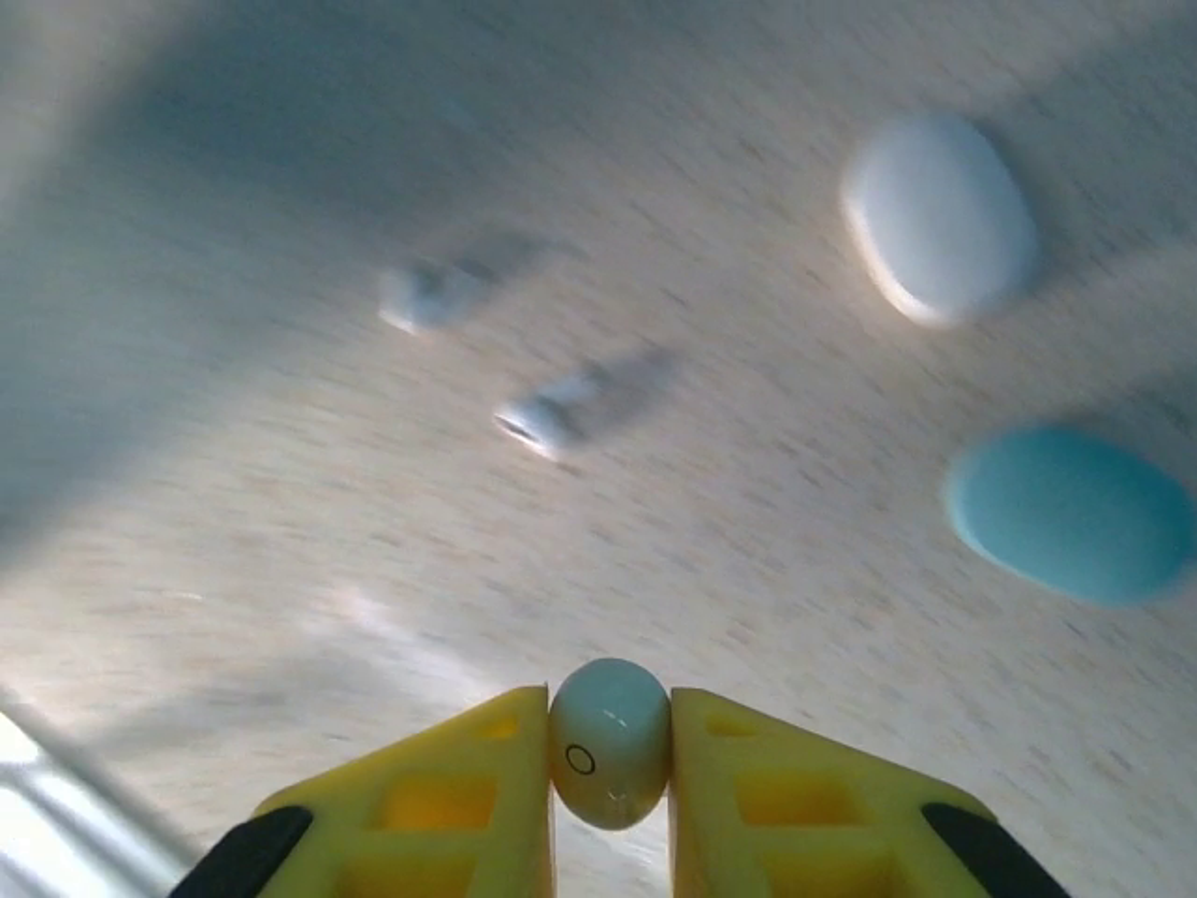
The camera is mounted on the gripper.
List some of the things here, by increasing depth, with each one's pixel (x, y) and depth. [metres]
- turquoise oval soap: [1065, 509]; 0.190 m
- silver metal object: [547, 420]; 0.238 m
- silver metal object: [423, 296]; 0.252 m
- silver metal object: [66, 833]; 0.276 m

